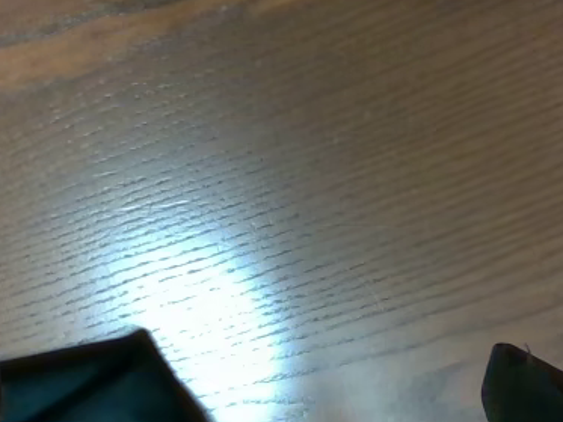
The z-distance from the camera to the spot at pixel 44,222 is 0.20 m.
The distance between the camera and the spot at pixel 6,38 comes out to 0.17 m.
Taking depth into account, the spot at pixel 275,353 and the spot at pixel 156,296 are 0.06 m apart.
